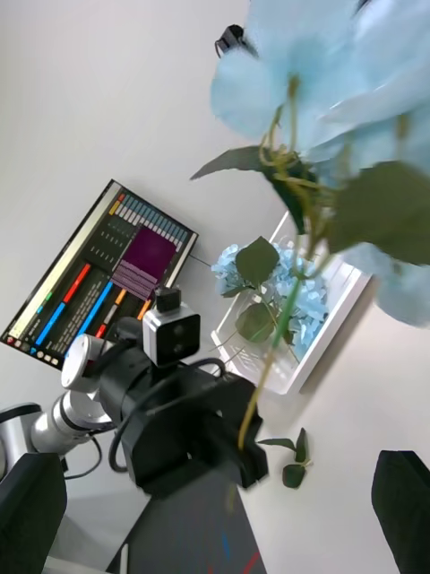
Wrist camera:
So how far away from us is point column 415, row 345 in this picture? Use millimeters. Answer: 476 mm, roughly.
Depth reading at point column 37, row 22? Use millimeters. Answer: Point column 37, row 22 sits about 1873 mm away.
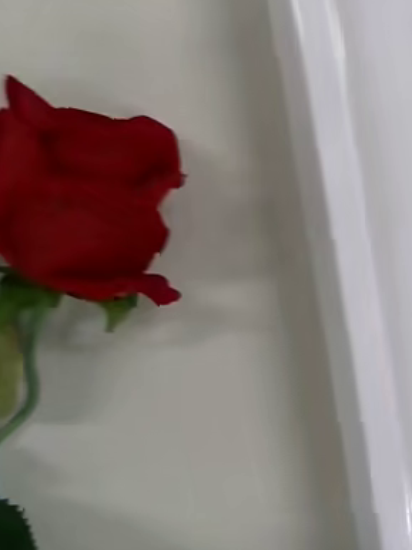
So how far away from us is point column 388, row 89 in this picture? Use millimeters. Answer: 211 mm, roughly.
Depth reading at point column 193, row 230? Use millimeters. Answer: Point column 193, row 230 sits about 230 mm away.
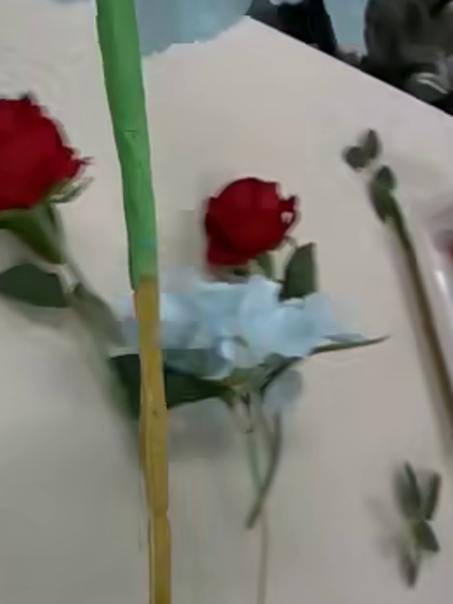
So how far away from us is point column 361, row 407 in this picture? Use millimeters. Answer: 728 mm, roughly.
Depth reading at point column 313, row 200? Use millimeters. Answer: Point column 313, row 200 sits about 771 mm away.
